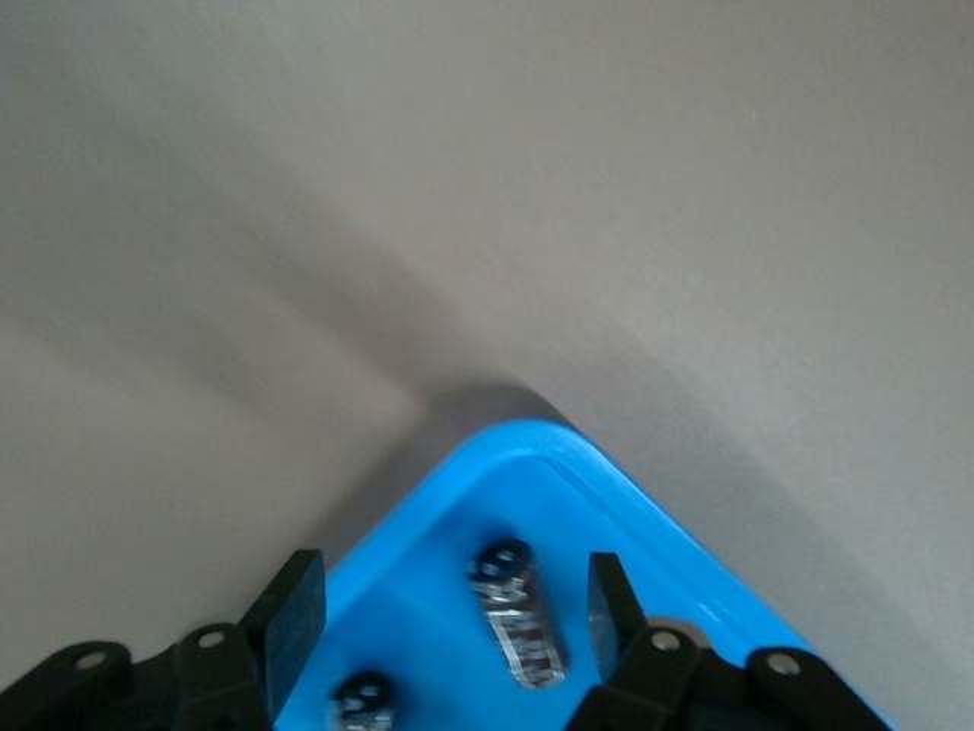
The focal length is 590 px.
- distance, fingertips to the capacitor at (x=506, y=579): 86 mm.
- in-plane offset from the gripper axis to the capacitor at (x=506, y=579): Right by 16 mm / down by 31 mm.
